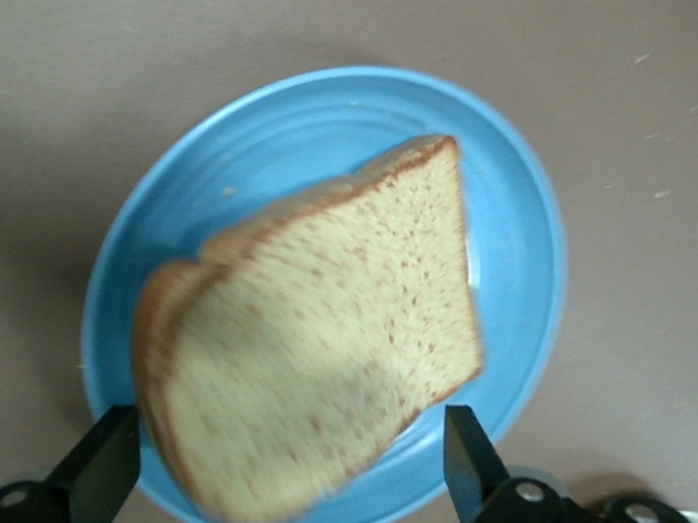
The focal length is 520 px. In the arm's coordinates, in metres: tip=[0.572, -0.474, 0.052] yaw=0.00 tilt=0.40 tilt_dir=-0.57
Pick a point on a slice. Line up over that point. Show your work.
Slice: at (289, 348)
Spot straight below the gripper: (282, 394)
Error right in the image ~ 0.004 m
Error up in the image ~ 0.015 m
Image right, in the arm's axes = (cos(yaw), sin(yaw)) = (cos(0.00), sin(0.00)) = (1.000, 0.000)
Image up, in the arm's axes = (-sin(yaw), cos(yaw)) = (0.000, 1.000)
Move = error right * image right + error up * image up = 0.004 * (1.000, 0.000) + 0.015 * (0.000, 1.000) = (0.004, 0.015) m
New position = tip + move = (0.572, -0.474) + (0.004, 0.015) = (0.576, -0.459) m
Distance to move = sqrt(0.004**2 + 0.015**2) = 0.016 m
Lined up before moving (within 0.02 m)? 0.016 < 0.02, so yes
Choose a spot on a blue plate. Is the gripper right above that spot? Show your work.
Blue plate: at (304, 130)
Spot straight below the gripper: (282, 394)
Error right in the image ~ 0.023 m
Error up in the image ~ 0.082 m
Image right, in the arm's axes = (cos(yaw), sin(yaw)) = (cos(0.00), sin(0.00)) = (1.000, 0.000)
Image up, in the arm's axes = (-sin(yaw), cos(yaw)) = (0.000, 1.000)
Move = error right * image right + error up * image up = 0.023 * (1.000, 0.000) + 0.082 * (0.000, 1.000) = (0.023, 0.082) m
New position = tip + move = (0.572, -0.474) + (0.023, 0.082) = (0.595, -0.392) m
Distance to move = sqrt(0.023**2 + 0.082**2) = 0.085 m
Lined up (within 0.02 m)? 0.085 >= 0.02, so no
